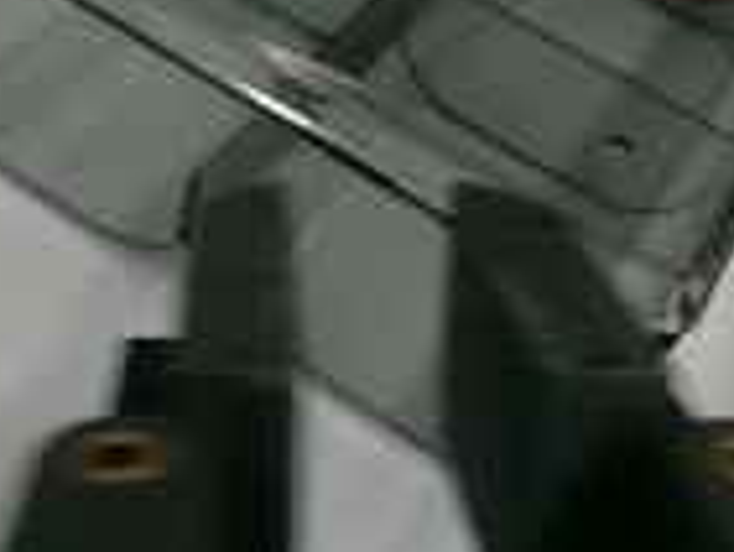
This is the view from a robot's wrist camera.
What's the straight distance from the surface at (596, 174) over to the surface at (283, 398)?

13.9 cm

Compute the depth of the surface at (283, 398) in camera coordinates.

7.7 cm

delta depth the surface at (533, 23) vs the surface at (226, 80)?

9.1 cm

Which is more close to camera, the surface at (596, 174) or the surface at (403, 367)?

The surface at (403, 367)

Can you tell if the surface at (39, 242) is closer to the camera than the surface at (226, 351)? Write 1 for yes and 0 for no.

0

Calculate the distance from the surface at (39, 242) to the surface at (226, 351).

10.3 cm

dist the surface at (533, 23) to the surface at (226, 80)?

10.7 cm

